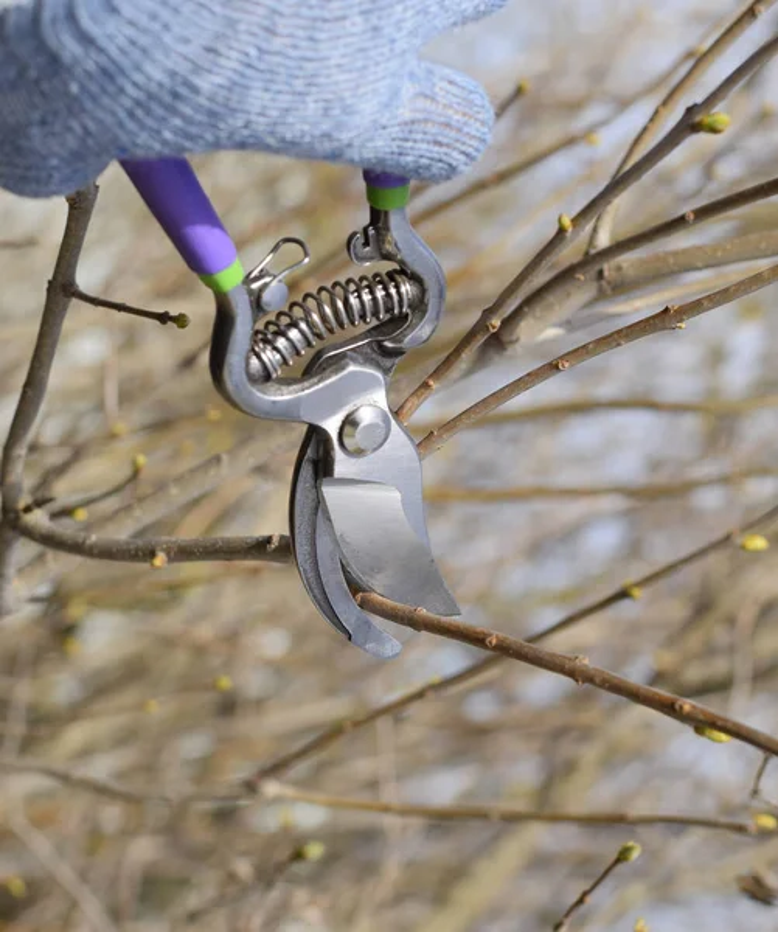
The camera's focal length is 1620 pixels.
Prompt: In the real world, how wide is the pruning shears (inches)? No need to be exact.
Response: 2 inches.

Prompt: Depth estimate for the metal hook at (274,281), please. (in inches) No need to be exact.
Response: 16 inches.

Prompt: What distance is there between the curved blade at (328,561) and the metal hook at (274,281) (inches)? No need to be exact.
Response: 3 inches.

Prompt: What depth does the camera see the curved blade at (328,561) at (inches)? No need to be exact.
Response: 17 inches.

